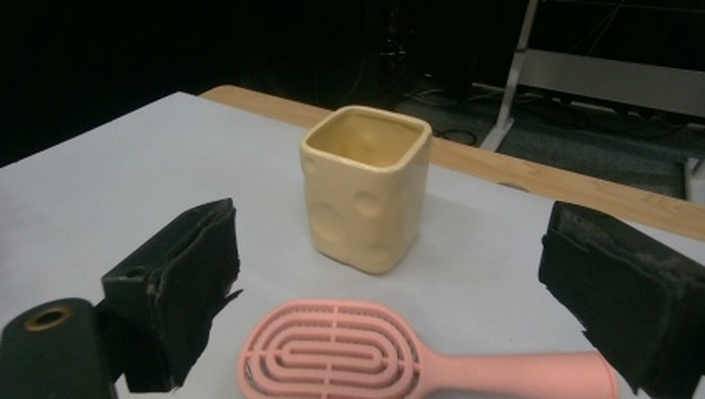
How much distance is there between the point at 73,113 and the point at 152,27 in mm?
338

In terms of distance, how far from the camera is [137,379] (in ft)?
0.215

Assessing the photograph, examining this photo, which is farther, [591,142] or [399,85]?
[399,85]

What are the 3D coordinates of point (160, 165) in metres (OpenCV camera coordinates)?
(-0.234, -0.041, 0.441)

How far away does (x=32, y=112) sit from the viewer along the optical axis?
2.728 ft

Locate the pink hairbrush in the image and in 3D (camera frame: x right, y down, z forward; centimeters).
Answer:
(391, 359), at (2.4, 9.7, 21.7)

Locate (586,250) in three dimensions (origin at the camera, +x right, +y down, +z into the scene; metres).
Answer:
(0.050, 0.011, 0.077)

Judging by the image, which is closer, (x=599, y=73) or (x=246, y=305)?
(x=246, y=305)

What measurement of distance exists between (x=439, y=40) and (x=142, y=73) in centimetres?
127.4

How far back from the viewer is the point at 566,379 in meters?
0.205

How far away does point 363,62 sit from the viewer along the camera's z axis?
4.995ft

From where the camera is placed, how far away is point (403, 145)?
30.2 cm

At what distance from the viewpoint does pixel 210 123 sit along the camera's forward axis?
20.56 inches

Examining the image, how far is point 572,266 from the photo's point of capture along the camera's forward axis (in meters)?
0.081

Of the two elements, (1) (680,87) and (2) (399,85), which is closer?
(1) (680,87)

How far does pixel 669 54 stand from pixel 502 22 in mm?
651

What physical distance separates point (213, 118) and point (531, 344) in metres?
0.487

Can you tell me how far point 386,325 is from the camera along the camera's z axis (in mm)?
234
